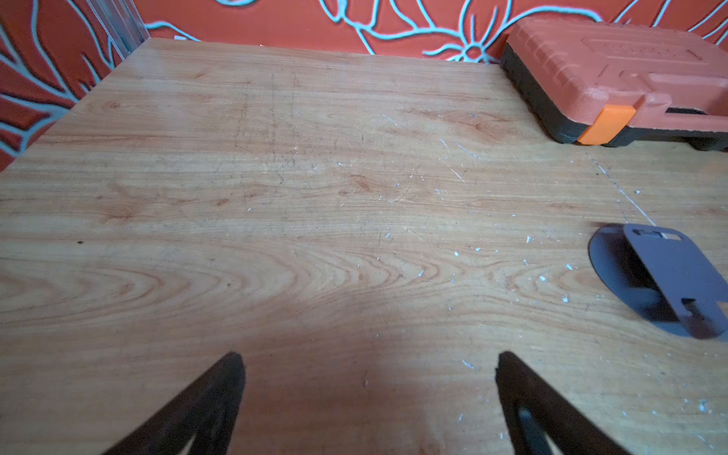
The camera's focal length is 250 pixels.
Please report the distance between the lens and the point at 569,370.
153 mm
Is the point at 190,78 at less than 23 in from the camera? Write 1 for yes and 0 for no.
1
